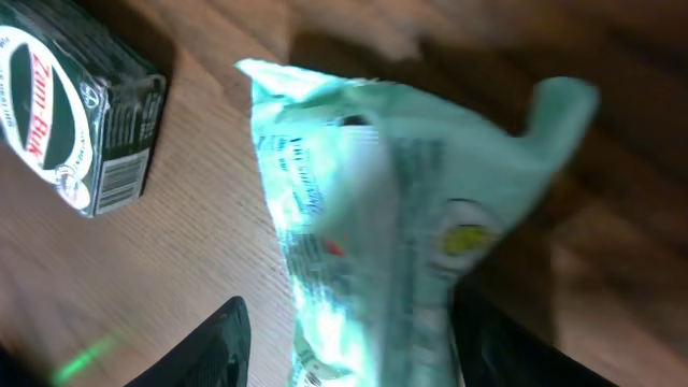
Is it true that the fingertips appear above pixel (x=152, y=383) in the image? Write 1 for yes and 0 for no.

1

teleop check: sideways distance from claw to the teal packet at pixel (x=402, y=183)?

right 0.014 meters

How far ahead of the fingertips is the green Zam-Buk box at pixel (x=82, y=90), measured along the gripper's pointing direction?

0.040 meters

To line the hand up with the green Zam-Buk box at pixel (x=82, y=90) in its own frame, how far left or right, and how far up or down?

left 0.082 meters, up 0.055 meters

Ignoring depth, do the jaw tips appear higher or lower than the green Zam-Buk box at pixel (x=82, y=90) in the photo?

lower

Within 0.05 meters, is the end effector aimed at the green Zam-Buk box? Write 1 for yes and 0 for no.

0

